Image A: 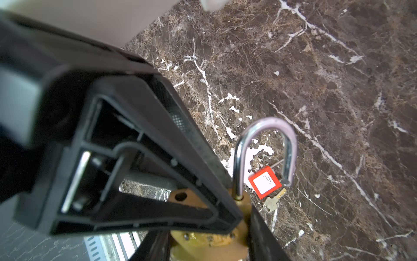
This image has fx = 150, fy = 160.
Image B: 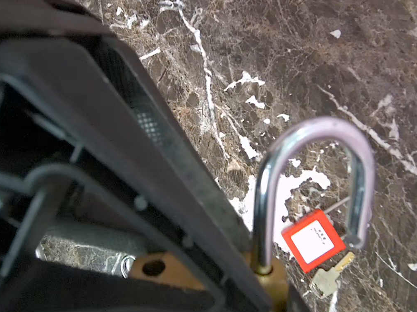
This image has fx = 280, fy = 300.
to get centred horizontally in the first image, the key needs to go left.
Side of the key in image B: right.
